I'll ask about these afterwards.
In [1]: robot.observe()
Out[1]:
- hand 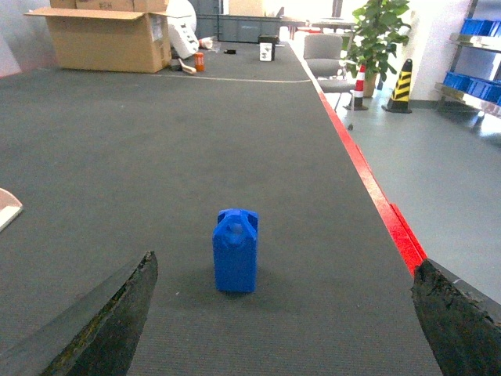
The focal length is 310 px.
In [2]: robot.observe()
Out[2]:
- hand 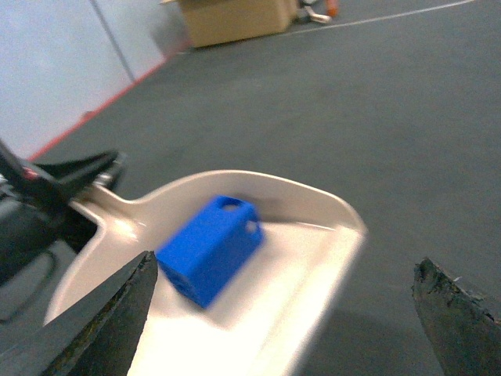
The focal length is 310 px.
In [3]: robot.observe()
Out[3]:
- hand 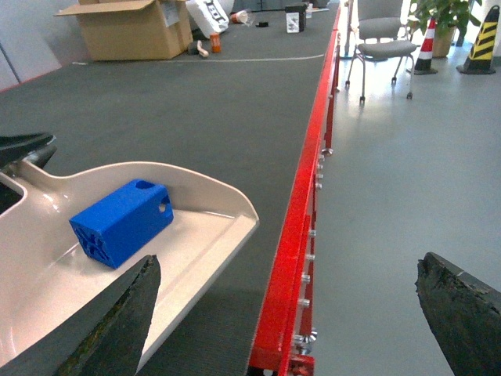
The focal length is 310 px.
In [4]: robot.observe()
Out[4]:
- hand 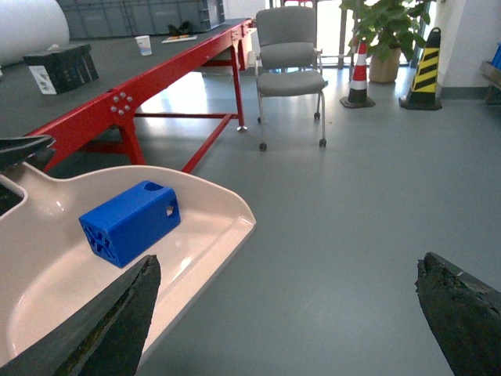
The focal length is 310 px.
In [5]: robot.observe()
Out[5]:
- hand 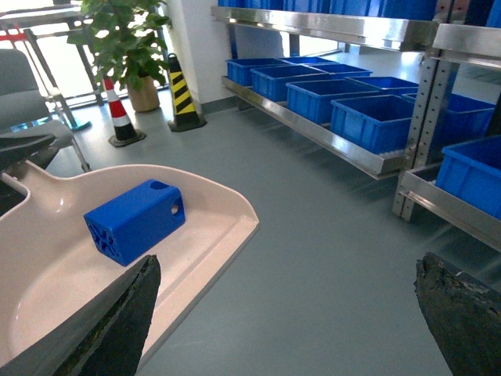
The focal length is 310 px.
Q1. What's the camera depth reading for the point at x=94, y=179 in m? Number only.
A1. 0.321

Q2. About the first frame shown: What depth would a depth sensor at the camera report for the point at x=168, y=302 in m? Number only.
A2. 0.342

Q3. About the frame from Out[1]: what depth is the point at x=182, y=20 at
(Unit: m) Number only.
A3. 1.893

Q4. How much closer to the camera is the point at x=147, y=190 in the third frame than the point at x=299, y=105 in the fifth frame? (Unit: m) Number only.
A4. 1.592

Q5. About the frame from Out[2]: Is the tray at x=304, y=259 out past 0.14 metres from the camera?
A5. Yes.

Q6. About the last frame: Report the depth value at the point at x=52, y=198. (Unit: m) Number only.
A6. 0.302

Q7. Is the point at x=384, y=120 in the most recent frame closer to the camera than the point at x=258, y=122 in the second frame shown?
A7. No.

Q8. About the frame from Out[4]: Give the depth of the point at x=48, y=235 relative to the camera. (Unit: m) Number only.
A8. 0.291

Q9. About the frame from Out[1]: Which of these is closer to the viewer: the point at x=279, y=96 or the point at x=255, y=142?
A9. point at x=255, y=142

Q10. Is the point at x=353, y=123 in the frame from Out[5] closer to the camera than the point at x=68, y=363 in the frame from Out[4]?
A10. No.

